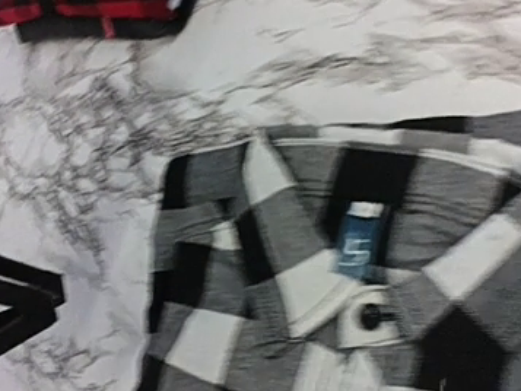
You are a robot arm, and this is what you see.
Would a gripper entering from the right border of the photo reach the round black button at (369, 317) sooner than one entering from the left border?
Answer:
yes
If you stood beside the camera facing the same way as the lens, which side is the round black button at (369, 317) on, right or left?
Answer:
right
